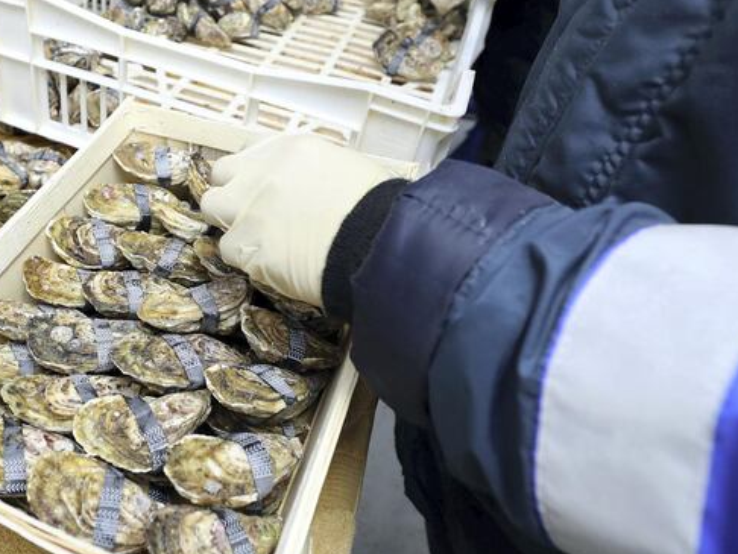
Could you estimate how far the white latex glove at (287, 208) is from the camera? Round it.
21 in or so.
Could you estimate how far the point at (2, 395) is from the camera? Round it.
21 in or so.
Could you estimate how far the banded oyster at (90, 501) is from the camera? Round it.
18 in or so.
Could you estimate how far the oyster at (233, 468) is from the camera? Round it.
19 in or so.
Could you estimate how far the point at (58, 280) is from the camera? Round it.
23 in or so.
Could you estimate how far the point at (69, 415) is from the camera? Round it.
21 in or so.
